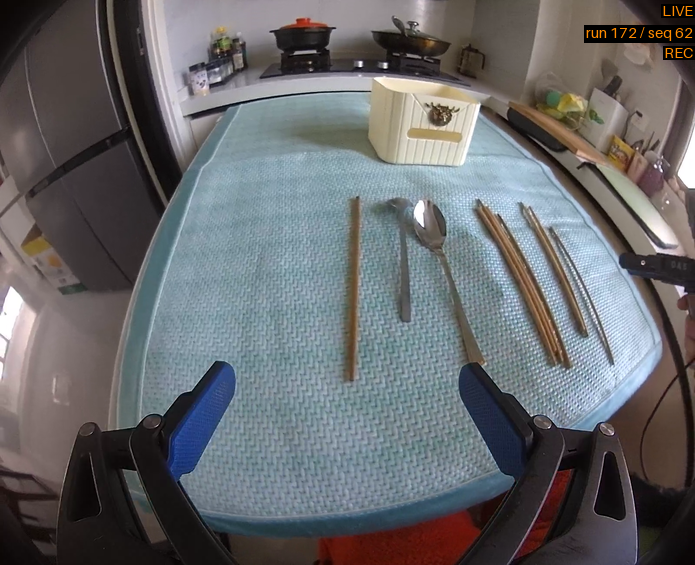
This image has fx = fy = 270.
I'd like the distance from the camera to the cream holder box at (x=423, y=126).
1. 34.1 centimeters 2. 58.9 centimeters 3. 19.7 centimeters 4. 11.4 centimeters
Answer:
1.
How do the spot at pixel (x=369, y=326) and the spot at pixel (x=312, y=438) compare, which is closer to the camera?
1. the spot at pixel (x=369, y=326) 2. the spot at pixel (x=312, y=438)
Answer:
2.
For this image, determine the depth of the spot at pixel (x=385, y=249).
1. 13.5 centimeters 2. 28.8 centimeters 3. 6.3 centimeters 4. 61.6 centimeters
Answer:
2.
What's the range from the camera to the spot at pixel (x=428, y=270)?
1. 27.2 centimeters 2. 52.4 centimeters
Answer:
1.
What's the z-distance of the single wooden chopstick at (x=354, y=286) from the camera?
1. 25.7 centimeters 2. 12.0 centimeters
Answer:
1.
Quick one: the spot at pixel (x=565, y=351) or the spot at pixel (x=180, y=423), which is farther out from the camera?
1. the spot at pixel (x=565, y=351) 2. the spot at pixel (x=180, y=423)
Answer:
1.
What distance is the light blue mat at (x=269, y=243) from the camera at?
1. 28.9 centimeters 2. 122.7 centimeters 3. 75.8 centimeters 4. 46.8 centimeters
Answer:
1.
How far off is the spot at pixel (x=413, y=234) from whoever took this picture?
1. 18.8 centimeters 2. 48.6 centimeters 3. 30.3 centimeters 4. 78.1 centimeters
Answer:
3.
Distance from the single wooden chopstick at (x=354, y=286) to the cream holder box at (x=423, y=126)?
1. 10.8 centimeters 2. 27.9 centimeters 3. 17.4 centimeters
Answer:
2.
